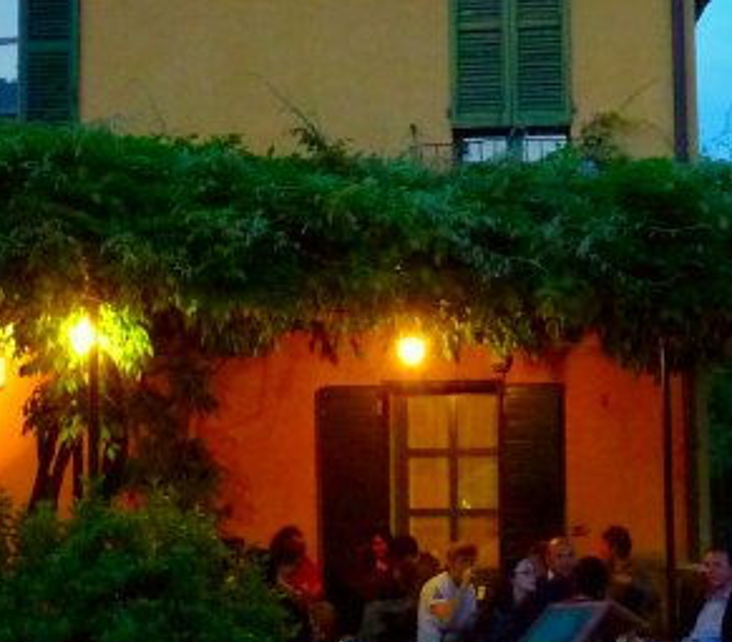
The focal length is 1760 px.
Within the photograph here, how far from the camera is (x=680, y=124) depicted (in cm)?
1166

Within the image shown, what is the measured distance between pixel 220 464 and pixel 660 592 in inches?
122

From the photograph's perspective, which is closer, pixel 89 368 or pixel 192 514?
pixel 192 514

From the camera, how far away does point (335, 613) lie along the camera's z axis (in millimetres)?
11668

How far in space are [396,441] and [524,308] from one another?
345 centimetres

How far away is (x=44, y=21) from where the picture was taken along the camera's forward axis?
12.1 metres

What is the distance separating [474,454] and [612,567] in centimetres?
158

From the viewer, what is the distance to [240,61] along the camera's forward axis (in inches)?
472

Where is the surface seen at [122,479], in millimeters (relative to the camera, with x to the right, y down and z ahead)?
(-1394, 905, 10129)

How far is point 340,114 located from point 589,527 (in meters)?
3.26

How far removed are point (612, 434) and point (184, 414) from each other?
2.91 metres

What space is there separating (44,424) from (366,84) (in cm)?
311

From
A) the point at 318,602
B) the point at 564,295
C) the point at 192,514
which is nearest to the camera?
the point at 192,514

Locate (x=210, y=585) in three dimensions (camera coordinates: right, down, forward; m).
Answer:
(-0.60, 1.02, 6.88)

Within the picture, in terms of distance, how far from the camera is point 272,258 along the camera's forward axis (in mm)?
8319

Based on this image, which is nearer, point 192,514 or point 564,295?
point 192,514

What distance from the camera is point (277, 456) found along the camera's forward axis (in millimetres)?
12146

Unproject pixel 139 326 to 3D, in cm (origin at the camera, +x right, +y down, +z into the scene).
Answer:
(-111, 2, 866)

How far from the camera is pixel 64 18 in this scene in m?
12.1

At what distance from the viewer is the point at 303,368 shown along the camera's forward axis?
40.0ft

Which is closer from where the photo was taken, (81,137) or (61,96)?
(81,137)

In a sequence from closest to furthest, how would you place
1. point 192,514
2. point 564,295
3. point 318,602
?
point 192,514 < point 564,295 < point 318,602

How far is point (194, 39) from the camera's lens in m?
12.0
